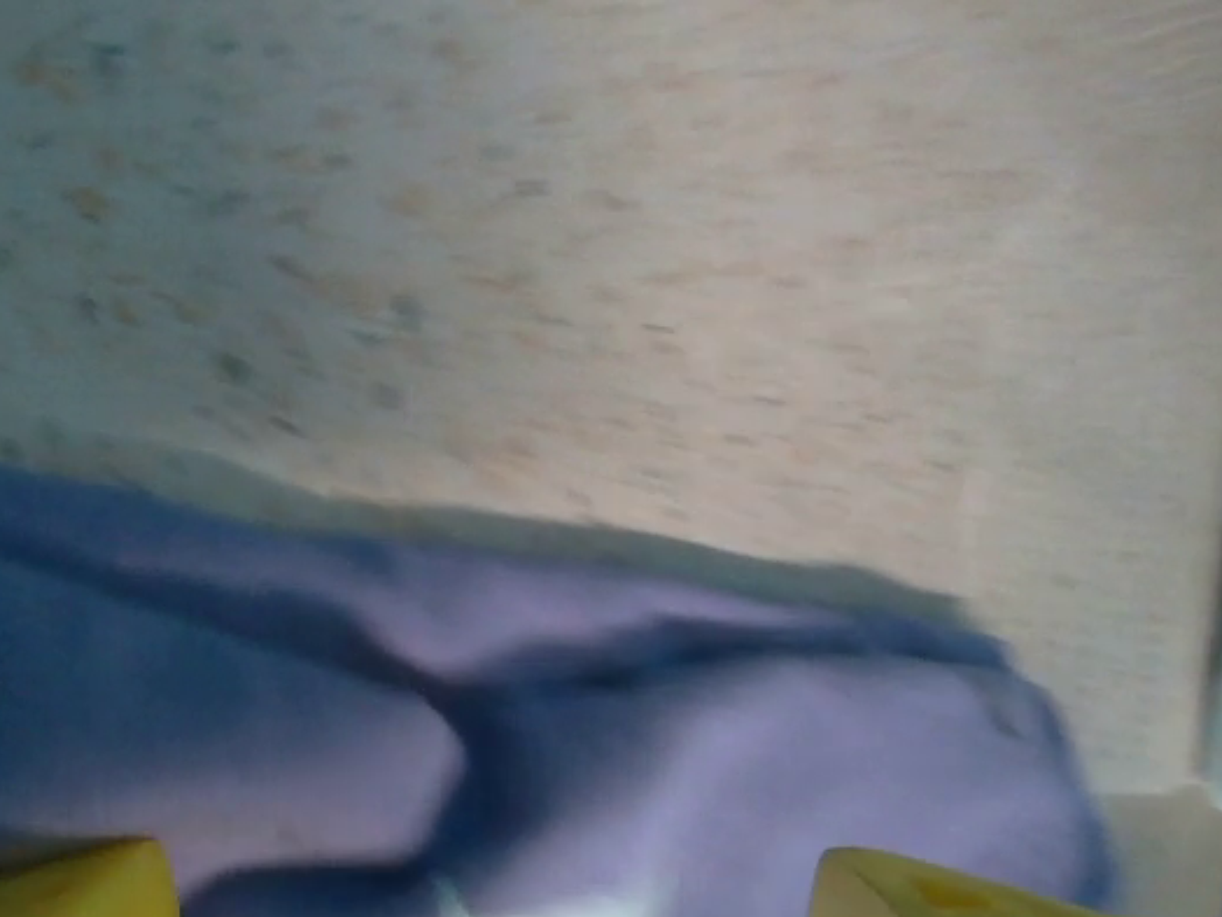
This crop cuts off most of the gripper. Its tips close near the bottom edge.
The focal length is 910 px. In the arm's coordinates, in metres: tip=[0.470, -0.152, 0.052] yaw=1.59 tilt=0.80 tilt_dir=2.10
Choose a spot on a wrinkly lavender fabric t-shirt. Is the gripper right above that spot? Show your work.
Wrinkly lavender fabric t-shirt: pixel (495, 817)
Spot straight below the gripper: (370, 827)
Error right in the image ≈ 0.019 m
Error up in the image ≈ -0.002 m
Image right, in the arm's axes = (cos(yaw), sin(yaw)) = (cos(1.59), sin(1.59)) = (-0.019, 1.000)
Image up, in the arm's axes = (-sin(yaw), cos(yaw)) = (-1.000, -0.019)
Move = error right · image right + error up · image up = 0.019 · (-0.019, 1.000) + (-0.002) · (-1.000, -0.019) = (0.002, 0.019) m
New position = tip + move = (0.470, -0.152) + (0.002, 0.019) = (0.472, -0.133) m
Length of the move = √(0.002² + 0.019²) = 0.019 m
Lined up (within 0.02 m)? 0.019 < 0.02, so yes
